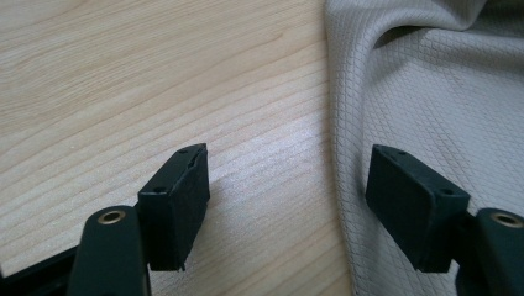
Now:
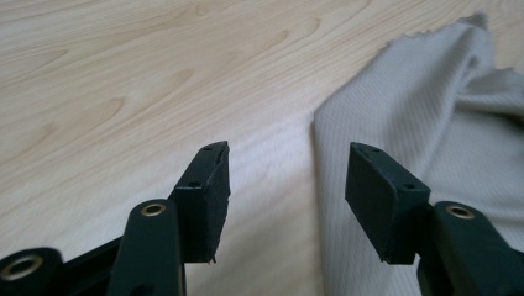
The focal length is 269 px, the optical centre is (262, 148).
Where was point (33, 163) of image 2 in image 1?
[69, 21]
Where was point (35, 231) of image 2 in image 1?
[67, 65]
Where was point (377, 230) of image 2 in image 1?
on the gripper
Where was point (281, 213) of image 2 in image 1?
[295, 62]
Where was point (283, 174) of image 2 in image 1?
[299, 35]
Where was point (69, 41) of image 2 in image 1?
out of view
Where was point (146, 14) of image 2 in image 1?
out of view
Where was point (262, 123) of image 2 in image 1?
[280, 0]
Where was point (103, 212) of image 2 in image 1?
[127, 55]
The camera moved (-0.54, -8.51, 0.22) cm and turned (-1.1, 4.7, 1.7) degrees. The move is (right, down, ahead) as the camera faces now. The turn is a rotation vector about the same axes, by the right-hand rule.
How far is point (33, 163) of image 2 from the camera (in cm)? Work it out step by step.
In image 1: (69, 21)
Lens distortion: small
Corrected for the turn = (69, 21) rotated by (1.1, -4.7, -1.7) degrees = (27, 12)
Parallax in y = 12 - 163 = -151 px
Pixels from centre = 12 - 148 = -136 px
Depth = (focal length * move down - pixels from centre * move ahead) / parallax = (269 * (-8.51) - (-136) * 0.22) / (-151) = (-2289.19 - (-29.92)) / (-151) = -2259.27 / (-151) = 15.0 cm
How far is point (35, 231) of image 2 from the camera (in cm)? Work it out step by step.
In image 1: (67, 65)
Lens distortion: small
Corrected for the turn = (67, 65) rotated by (1.1, -4.7, -1.7) degrees = (27, 60)
Parallax in y = 60 - 231 = -171 px
Pixels from centre = 60 - 148 = -88 px
Depth = (focal length * move down - pixels from centre * move ahead) / parallax = (269 * (-8.51) - (-88) * 0.22) / (-171) = (-2289.19 - (-19.36)) / (-171) = -2269.83 / (-171) = 13.3 cm
